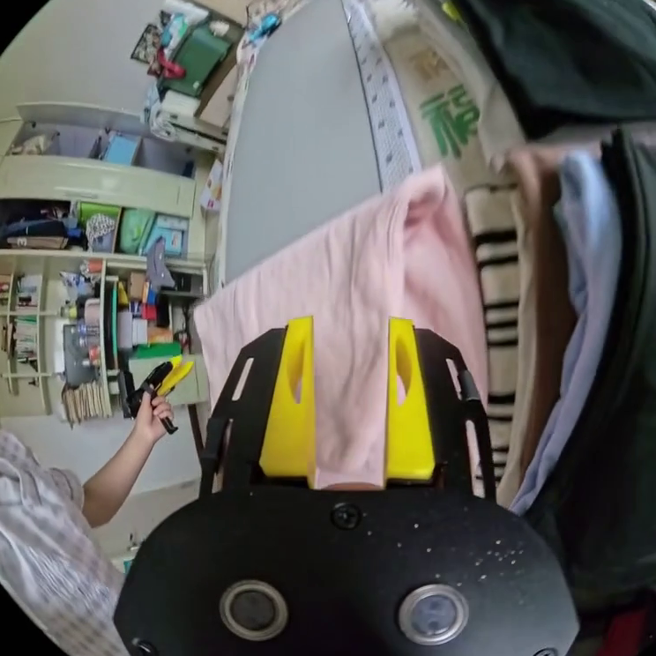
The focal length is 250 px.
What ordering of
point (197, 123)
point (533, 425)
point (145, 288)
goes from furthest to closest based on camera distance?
point (145, 288) > point (197, 123) > point (533, 425)

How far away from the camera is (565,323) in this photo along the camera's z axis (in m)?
0.114

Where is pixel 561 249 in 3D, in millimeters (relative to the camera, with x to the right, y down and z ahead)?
(149, -51, 109)

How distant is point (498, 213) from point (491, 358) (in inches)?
4.59

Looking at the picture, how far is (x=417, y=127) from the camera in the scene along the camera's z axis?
0.676ft

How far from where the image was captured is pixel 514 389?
161mm

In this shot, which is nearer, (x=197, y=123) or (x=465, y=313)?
(x=465, y=313)

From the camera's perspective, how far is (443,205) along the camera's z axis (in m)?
0.183

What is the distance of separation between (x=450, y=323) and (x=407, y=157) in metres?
0.180

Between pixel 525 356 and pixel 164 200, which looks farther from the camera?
pixel 164 200

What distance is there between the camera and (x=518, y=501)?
0.429 ft

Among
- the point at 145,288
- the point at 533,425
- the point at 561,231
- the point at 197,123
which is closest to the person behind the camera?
the point at 561,231

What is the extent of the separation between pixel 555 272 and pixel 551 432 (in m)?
0.112

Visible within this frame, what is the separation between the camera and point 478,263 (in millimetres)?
171

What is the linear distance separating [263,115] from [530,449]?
74.6 cm

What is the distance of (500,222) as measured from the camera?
15.1cm

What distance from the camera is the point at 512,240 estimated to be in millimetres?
145

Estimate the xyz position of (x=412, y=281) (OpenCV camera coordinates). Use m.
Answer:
(0.074, -0.041, 0.206)

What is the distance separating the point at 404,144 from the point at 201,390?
6.727 ft

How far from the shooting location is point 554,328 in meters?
0.122

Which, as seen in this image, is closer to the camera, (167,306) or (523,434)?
(523,434)

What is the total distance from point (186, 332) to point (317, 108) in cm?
229.0

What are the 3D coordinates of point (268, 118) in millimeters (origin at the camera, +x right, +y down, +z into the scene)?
(-142, -464, 427)
